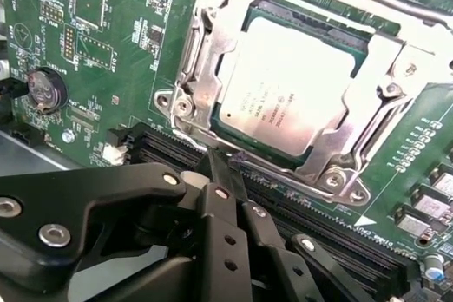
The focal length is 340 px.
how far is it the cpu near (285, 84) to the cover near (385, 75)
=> It comes to 3.2 cm.
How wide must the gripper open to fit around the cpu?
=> I'd say 4.4 cm.
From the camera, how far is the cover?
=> Roughly 11.0 cm.
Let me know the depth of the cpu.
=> Roughly 12.4 cm.
